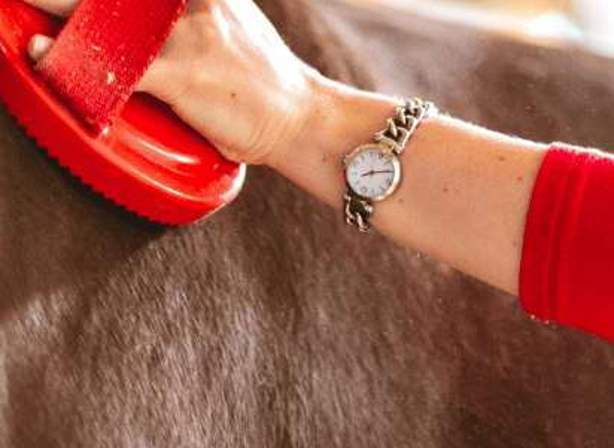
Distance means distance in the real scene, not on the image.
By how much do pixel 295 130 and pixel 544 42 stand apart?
45 cm

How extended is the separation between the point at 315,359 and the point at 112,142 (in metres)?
0.19

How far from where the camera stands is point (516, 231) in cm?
64

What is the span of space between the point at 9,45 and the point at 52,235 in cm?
9

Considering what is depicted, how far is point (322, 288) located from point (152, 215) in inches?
5.6

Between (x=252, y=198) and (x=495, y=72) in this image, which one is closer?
(x=252, y=198)

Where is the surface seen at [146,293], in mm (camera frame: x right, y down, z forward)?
(-78, 34, 638)

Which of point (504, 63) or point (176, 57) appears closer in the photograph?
point (176, 57)

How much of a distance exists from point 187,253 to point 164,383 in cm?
7

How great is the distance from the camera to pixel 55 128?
58cm

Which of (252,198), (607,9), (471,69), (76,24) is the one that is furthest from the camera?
(607,9)

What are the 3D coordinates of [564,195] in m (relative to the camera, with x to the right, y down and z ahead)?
(0.12, -0.01, 0.64)

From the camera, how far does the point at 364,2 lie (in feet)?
3.37

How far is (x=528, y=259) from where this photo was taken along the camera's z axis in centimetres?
64

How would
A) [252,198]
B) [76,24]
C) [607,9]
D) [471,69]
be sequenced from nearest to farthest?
[76,24]
[252,198]
[471,69]
[607,9]

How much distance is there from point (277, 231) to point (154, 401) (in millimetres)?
132

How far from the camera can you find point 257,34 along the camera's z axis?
62 centimetres

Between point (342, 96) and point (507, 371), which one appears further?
point (507, 371)

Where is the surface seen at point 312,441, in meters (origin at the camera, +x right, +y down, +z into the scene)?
(0.00, 0.12, 0.70)

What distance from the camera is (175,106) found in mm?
607

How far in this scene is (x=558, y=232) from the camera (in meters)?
0.64

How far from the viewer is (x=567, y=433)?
32.1 inches

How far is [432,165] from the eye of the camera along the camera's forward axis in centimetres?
64
